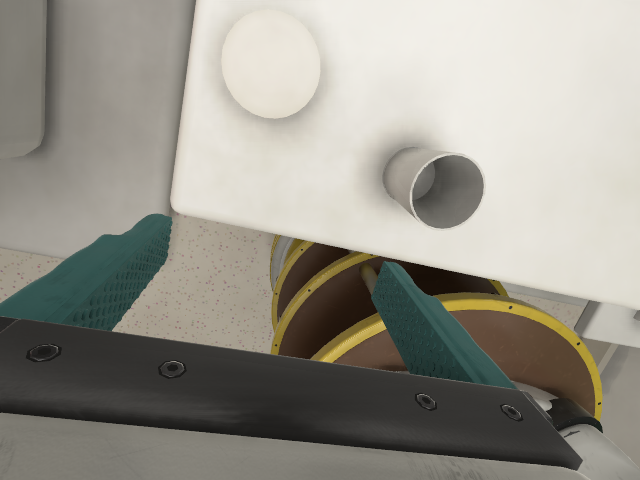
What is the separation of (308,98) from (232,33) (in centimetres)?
7.1

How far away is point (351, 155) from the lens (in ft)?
1.176

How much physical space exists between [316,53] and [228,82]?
7.1 centimetres

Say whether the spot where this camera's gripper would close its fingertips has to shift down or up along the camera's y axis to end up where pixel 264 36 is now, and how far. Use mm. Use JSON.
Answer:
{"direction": "up", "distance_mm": 161}

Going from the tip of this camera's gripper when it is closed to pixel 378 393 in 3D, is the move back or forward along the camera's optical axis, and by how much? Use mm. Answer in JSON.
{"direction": "back", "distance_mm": 113}

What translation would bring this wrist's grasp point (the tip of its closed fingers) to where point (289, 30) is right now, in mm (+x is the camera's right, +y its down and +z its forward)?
(-1, -166, 74)

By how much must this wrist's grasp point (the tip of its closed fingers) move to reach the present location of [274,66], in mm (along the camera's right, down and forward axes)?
(-13, -143, 80)

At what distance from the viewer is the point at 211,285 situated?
4.602 ft

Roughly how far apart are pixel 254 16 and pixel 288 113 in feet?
0.231

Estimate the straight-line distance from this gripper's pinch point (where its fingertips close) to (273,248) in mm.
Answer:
1033

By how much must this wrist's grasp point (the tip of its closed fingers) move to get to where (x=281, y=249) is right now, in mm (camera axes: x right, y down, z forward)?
(-109, 21, 991)

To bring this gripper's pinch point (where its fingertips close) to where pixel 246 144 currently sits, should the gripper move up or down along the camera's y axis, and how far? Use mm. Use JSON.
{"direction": "up", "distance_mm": 105}

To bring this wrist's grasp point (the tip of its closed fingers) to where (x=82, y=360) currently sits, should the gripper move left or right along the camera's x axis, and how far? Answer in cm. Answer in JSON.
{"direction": "left", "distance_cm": 1.9}

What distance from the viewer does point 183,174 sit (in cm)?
34.6

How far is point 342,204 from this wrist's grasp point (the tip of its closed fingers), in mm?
202

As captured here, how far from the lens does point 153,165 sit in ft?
3.650

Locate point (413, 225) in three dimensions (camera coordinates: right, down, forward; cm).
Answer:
(10.6, -1.6, 39.3)

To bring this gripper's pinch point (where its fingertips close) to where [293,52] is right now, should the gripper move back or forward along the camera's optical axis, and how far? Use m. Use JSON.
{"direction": "forward", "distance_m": 0.079}

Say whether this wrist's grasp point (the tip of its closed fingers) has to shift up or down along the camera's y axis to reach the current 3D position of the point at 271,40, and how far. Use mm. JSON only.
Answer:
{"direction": "up", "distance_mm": 159}

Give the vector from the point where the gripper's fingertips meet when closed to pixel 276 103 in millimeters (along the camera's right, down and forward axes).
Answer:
(-13, -118, 89)
